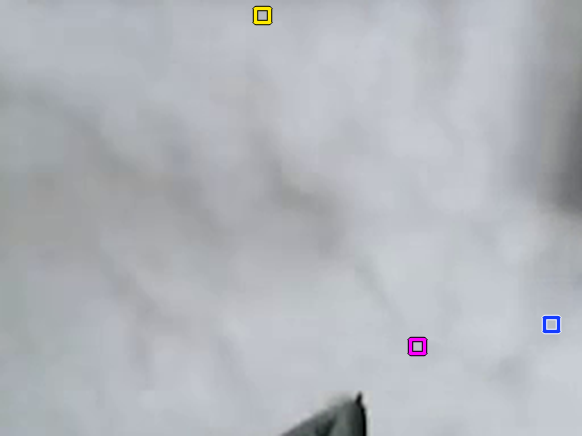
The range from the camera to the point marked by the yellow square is 0.173 meters.
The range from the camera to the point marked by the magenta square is 0.189 meters.
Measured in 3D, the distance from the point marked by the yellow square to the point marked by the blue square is 0.075 meters.
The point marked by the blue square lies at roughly 0.183 meters from the camera.
